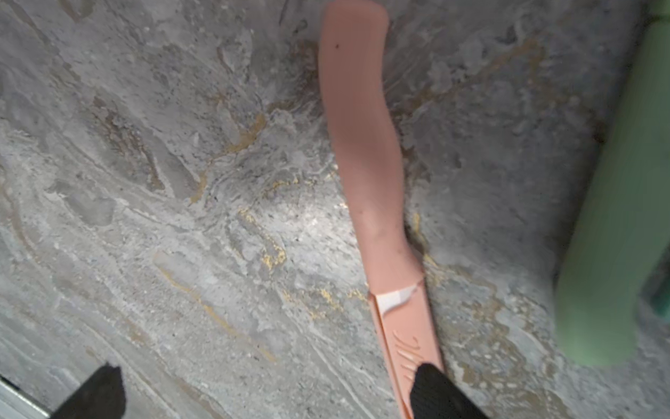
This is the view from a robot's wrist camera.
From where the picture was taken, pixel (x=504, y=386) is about 0.15 m away.
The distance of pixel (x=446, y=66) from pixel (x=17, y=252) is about 0.21 m.
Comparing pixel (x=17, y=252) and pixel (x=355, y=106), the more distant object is pixel (x=17, y=252).
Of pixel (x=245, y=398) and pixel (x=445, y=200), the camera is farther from pixel (x=245, y=398).
